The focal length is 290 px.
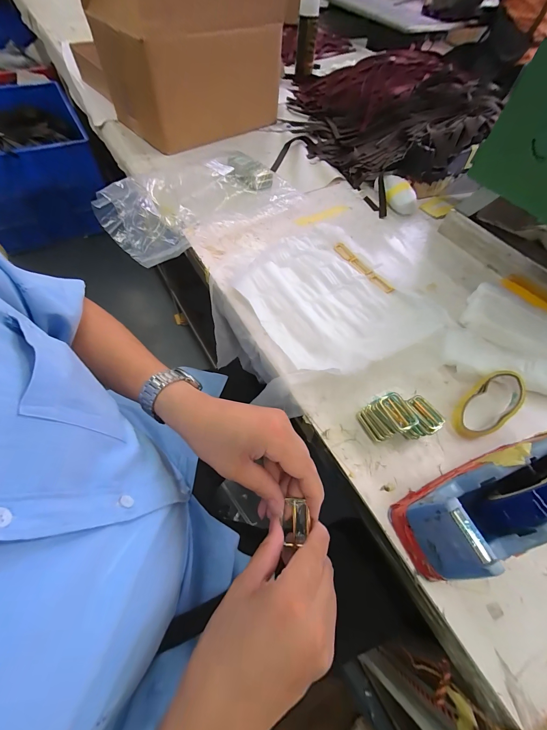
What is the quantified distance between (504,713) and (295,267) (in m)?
0.56

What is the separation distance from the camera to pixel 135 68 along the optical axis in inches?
24.48

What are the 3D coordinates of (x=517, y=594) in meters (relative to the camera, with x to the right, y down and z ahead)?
(0.242, 0.227, 0.286)

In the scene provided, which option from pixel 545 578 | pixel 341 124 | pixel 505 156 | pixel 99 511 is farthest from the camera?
pixel 341 124

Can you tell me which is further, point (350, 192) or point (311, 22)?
point (311, 22)

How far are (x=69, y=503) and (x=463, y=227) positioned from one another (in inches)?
27.32

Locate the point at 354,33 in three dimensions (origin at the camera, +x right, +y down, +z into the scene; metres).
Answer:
(0.434, -1.789, 1.556)

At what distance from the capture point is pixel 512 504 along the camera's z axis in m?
0.26

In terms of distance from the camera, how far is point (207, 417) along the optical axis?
10.95 inches

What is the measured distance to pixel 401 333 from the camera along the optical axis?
0.43 metres

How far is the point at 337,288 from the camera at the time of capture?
0.48 metres

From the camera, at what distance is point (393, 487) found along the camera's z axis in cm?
33.1

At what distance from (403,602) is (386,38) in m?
2.11

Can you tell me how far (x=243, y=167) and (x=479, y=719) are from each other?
904 mm

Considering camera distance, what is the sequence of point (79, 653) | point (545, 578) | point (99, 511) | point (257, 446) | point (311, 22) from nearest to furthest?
point (79, 653) < point (99, 511) < point (257, 446) < point (545, 578) < point (311, 22)

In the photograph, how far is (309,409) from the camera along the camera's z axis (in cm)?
37.4

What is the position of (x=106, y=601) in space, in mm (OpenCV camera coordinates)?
(-111, 156, 191)

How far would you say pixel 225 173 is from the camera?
1.905 feet

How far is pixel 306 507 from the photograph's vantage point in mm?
277

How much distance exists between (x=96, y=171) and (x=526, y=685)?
6.796ft

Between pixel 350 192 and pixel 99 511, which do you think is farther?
pixel 350 192

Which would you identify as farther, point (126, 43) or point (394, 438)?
point (126, 43)

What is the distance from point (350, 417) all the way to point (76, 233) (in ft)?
6.13
